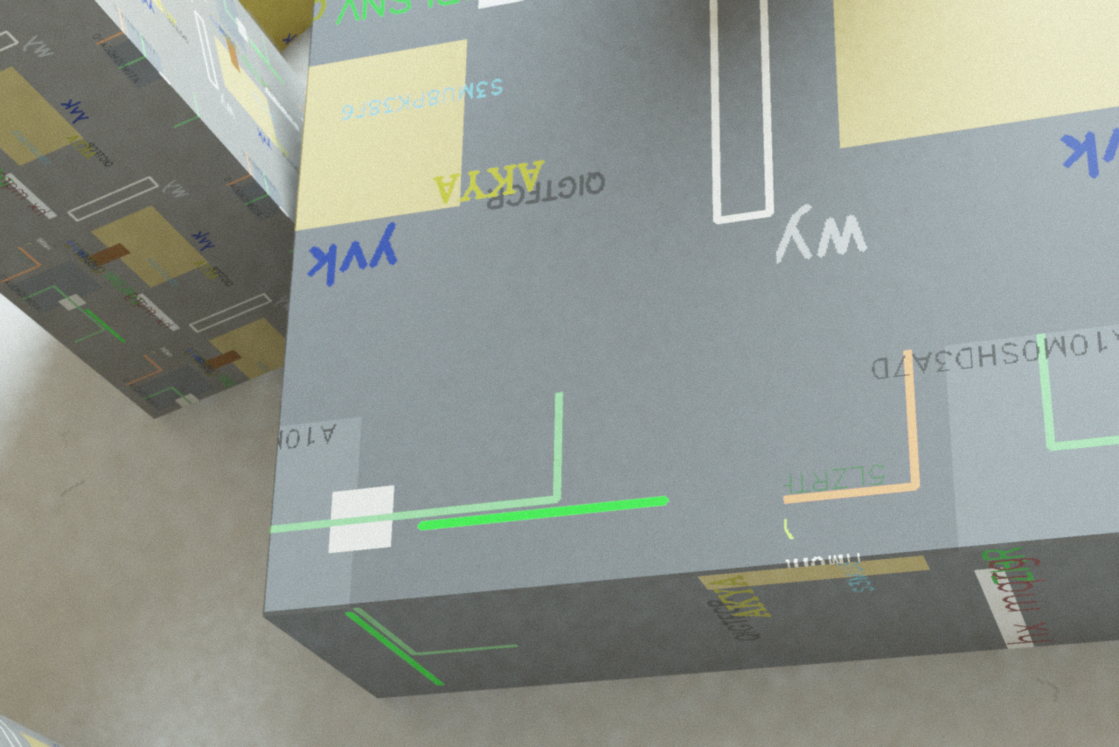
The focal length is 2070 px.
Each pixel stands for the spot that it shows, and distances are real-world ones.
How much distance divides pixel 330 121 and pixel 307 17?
10.8cm

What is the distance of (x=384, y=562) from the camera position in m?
0.441

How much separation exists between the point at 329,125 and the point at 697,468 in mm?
134

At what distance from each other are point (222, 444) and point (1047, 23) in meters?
0.238

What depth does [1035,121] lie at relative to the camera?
0.436 meters

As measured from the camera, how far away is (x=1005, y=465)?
40.6 centimetres

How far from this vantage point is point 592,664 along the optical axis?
18.61 inches

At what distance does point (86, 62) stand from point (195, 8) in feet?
0.199

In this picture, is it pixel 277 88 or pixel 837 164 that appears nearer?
pixel 837 164

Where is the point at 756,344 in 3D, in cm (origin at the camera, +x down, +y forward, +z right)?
(-0.6, 43.5, 4.1)

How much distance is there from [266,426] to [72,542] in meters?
0.060

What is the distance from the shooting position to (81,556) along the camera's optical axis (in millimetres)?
546

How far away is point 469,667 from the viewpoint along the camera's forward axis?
1.565 ft

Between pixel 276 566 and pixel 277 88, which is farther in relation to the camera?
pixel 277 88

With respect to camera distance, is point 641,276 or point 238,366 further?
point 238,366

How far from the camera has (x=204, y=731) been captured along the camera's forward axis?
513 millimetres

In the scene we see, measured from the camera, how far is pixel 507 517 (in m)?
0.436

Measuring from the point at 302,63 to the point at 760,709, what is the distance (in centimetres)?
23.8

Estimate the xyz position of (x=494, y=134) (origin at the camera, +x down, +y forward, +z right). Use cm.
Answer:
(-5.5, 47.9, -1.5)

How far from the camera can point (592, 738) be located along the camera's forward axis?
0.480 m

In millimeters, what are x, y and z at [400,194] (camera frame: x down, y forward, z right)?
(-41, 480, -37)

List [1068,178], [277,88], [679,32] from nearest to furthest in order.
[1068,178] → [679,32] → [277,88]

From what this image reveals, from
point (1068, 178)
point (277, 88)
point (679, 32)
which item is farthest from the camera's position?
point (277, 88)
